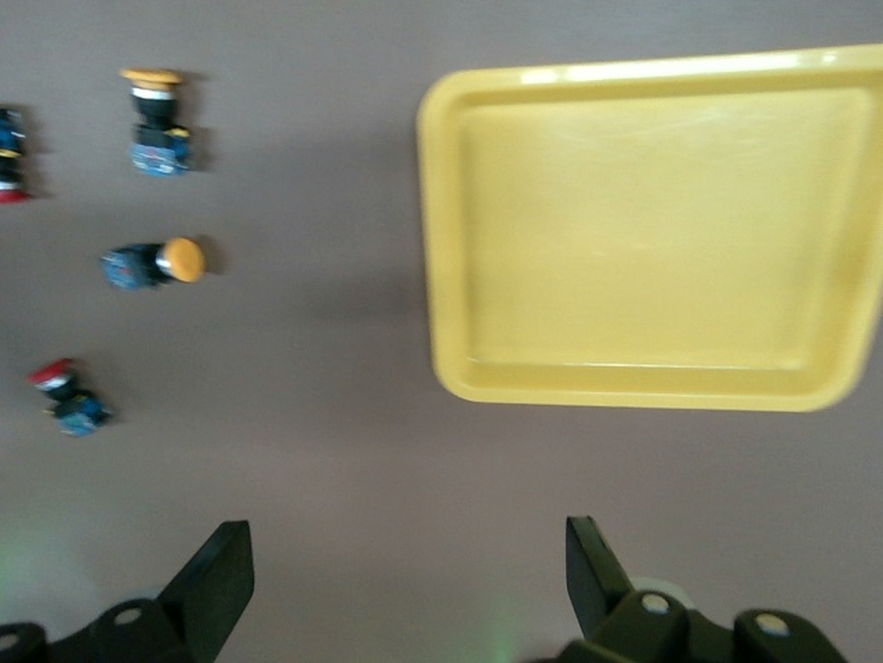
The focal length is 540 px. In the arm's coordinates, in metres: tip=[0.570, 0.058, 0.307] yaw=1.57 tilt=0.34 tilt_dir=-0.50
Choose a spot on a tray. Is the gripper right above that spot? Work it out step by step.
Tray: pixel (654, 231)
Spot straight below the gripper: (490, 257)
Offset right in the picture ≈ 0.127 m
Offset up in the picture ≈ 0.027 m
Picture right, in the arm's axes = (cos(yaw), sin(yaw)) = (cos(1.57), sin(1.57)) = (0.001, 1.000)
Picture up, in the arm's axes = (-sin(yaw), cos(yaw)) = (-1.000, 0.001)
Move = offset right × picture right + offset up × picture up = 0.127 × (0.001, 1.000) + 0.027 × (-1.000, 0.001) = (-0.027, 0.127) m
Target = tip + move = (0.570, 0.058) + (-0.027, 0.127) = (0.543, 0.185) m
Length of the move = √((-0.027)² + 0.127²) = 0.130 m
Lined up (within 0.02 m)? 0.130 ≥ 0.02, so no
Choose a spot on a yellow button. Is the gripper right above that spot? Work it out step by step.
Yellow button: pixel (182, 254)
Spot straight below the gripper: (490, 257)
Offset right in the picture ≈ -0.261 m
Offset up in the picture ≈ 0.001 m
Picture right, in the arm's axes = (cos(yaw), sin(yaw)) = (cos(1.57), sin(1.57)) = (0.001, 1.000)
Picture up, in the arm's axes = (-sin(yaw), cos(yaw)) = (-1.000, 0.001)
Move = offset right × picture right + offset up × picture up = -0.261 × (0.001, 1.000) + 0.001 × (-1.000, 0.001) = (-0.001, -0.261) m
Target = tip + move = (0.570, 0.058) + (-0.001, -0.261) = (0.569, -0.203) m
Length of the move = √((-0.001)² + (-0.261)²) = 0.261 m
Lined up (within 0.02 m)? 0.261 ≥ 0.02, so no
